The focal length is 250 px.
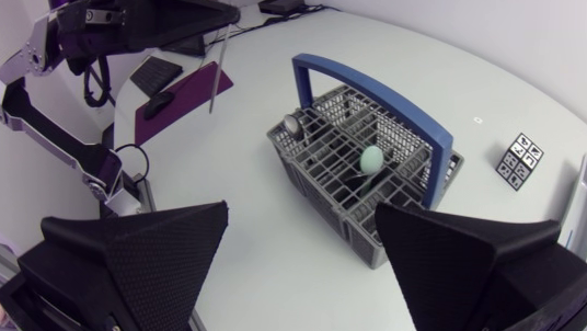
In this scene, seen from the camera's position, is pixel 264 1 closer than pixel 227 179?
No

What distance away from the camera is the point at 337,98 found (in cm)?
35.8

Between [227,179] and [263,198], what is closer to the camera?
[263,198]

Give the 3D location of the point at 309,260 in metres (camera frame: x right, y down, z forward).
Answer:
(0.022, 0.137, 0.340)

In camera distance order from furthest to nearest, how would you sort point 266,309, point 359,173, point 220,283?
point 220,283 → point 266,309 → point 359,173

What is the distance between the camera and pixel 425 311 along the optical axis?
6.3cm

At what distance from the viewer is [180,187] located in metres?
0.488

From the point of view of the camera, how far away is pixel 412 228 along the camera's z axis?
7.5cm

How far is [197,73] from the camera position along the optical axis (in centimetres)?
79.4

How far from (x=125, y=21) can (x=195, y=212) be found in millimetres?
158

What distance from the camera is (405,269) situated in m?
0.078

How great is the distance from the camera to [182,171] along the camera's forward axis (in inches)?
20.25

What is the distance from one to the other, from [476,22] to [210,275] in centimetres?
84.9

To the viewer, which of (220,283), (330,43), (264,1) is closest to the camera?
(220,283)

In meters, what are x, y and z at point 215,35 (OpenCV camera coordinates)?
(-0.380, -0.607, 1.027)

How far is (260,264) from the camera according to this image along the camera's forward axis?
35.3 cm

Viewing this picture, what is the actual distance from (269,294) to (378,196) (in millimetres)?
209

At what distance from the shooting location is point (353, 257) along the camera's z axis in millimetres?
327

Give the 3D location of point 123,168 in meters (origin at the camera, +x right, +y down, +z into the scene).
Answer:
(-0.482, 0.018, 0.586)

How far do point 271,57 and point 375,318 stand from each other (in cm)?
72.9

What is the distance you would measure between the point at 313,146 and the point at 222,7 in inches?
7.84

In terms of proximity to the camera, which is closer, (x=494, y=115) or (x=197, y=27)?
(x=197, y=27)

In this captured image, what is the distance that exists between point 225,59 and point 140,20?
0.738 metres
